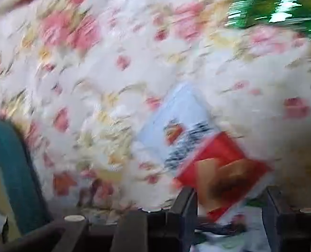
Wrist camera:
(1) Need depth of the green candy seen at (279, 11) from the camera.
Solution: 7.1 in
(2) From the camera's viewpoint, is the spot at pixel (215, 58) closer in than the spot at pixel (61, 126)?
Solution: yes
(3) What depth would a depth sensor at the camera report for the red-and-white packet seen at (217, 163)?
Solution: 7.5 in
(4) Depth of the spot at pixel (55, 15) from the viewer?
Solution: 9.7 in
